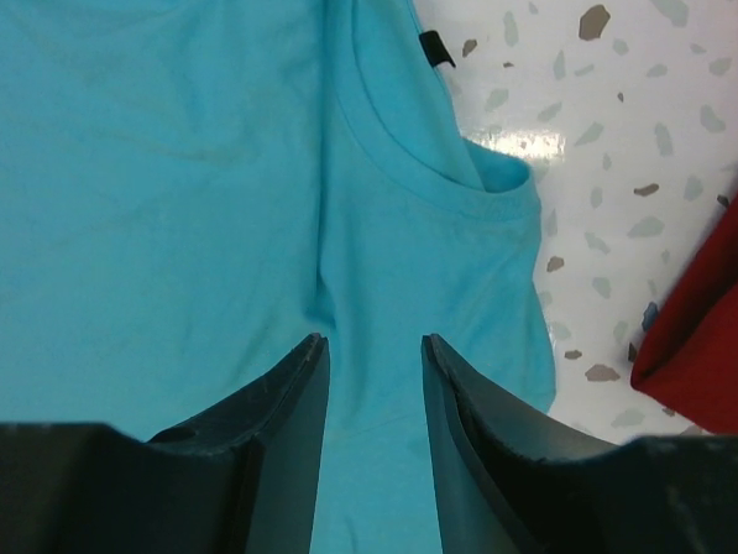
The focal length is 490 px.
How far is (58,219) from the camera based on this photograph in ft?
0.958

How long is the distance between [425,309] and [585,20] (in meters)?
0.180

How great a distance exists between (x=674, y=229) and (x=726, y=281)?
40 millimetres

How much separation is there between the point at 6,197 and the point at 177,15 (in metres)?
0.148

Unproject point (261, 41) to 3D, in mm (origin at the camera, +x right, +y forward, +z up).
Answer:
(-58, 262, 126)

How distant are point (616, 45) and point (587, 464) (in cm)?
28.6

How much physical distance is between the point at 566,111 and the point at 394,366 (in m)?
0.176

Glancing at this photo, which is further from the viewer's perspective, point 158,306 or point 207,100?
point 158,306

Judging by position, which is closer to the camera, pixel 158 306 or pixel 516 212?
pixel 516 212

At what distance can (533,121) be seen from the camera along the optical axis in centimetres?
26.9

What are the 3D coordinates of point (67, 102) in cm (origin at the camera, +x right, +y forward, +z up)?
(-17.2, 27.9, 9.9)

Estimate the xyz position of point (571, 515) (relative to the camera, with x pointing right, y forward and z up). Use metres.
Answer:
(0.018, 0.042, -0.021)

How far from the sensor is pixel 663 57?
26.0 cm

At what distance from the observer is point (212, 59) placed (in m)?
0.269

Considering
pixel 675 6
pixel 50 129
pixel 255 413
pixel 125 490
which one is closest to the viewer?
pixel 125 490

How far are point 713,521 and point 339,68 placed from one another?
0.270m

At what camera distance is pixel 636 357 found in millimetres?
279

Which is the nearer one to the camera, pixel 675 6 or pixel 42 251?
pixel 675 6

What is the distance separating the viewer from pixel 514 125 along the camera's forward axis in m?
0.270

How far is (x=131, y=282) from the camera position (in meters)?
0.297

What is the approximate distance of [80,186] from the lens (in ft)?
0.943

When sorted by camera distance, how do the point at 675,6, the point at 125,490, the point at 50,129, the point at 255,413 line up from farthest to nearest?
1. the point at 50,129
2. the point at 675,6
3. the point at 255,413
4. the point at 125,490

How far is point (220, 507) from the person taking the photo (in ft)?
0.174
